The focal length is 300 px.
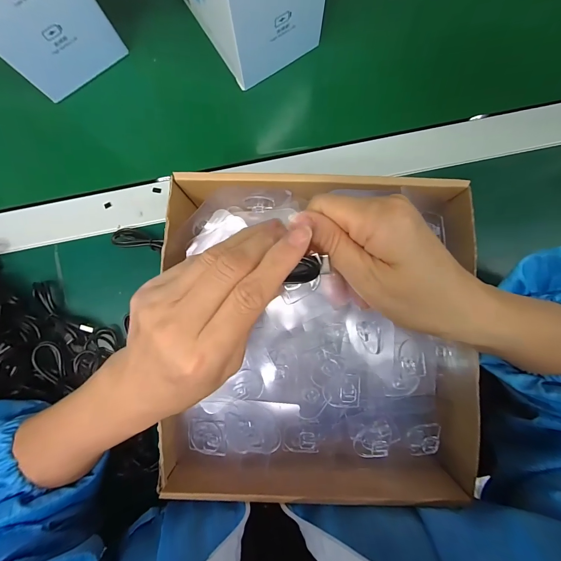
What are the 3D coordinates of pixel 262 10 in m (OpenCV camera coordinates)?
(-0.014, -0.215, 0.236)

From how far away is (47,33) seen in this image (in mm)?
254

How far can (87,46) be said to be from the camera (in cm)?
28.2

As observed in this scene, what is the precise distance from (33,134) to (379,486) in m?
0.695

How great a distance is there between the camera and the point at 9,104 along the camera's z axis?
1.522 feet

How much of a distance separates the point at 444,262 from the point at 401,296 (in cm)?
2.9

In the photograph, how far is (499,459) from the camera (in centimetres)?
23.8

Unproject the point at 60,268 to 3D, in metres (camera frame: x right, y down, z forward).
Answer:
(-0.221, -0.012, 0.300)

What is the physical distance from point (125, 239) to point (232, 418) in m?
0.193

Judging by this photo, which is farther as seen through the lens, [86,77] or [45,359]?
[86,77]

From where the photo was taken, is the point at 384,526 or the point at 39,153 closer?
the point at 384,526

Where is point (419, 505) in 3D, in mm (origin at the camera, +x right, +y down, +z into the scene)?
(98, 159, 210)

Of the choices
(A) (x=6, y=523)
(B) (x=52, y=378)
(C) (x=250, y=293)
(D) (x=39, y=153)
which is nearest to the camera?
(C) (x=250, y=293)

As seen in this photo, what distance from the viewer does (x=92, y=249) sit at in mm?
318

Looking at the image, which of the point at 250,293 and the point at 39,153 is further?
the point at 39,153

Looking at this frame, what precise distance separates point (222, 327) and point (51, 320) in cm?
23.3

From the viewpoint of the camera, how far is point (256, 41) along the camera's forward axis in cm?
26.2

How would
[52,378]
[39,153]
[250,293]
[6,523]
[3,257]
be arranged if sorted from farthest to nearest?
1. [39,153]
2. [3,257]
3. [52,378]
4. [6,523]
5. [250,293]

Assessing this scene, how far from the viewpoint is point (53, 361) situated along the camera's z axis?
26.5 cm

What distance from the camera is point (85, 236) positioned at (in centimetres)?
30.1

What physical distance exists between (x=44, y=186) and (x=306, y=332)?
56.7 centimetres

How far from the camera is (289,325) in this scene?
0.263 metres

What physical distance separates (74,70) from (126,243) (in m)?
0.179
